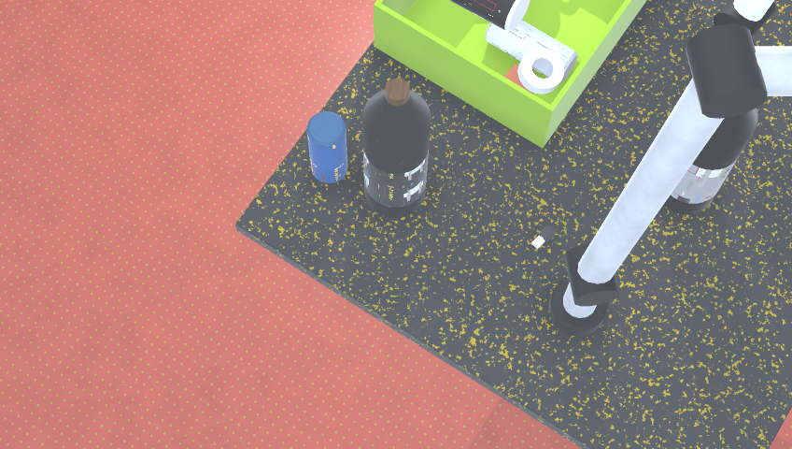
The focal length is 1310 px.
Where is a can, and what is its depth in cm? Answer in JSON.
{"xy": [327, 147], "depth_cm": 177.4}
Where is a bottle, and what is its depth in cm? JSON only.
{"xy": [395, 150], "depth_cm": 166.1}
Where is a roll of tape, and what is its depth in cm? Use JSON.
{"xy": [544, 59], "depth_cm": 189.3}
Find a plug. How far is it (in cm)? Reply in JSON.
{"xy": [544, 237], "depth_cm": 185.0}
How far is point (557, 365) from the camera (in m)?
1.796
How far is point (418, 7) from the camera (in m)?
2.000
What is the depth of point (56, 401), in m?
2.539
